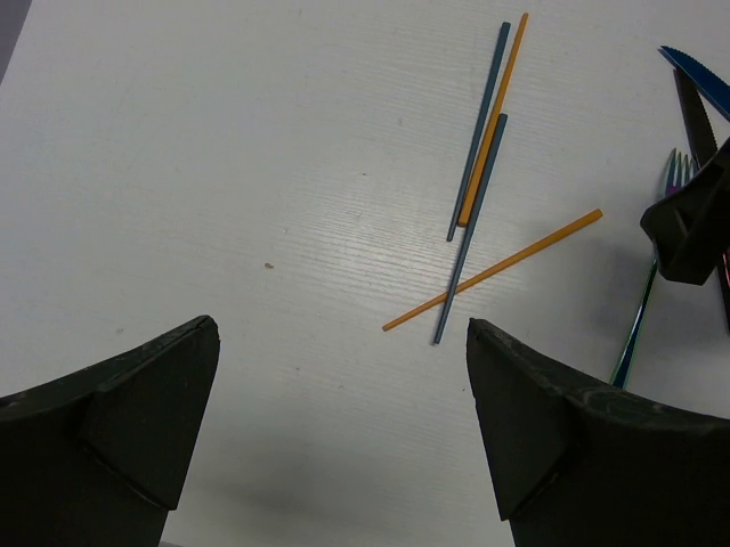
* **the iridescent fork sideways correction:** right: 25.6 centimeters
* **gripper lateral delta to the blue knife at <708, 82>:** right: 28.5 centimeters
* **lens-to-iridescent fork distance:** 34.2 centimeters
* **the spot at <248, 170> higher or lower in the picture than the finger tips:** higher
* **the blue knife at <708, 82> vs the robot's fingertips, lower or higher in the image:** higher
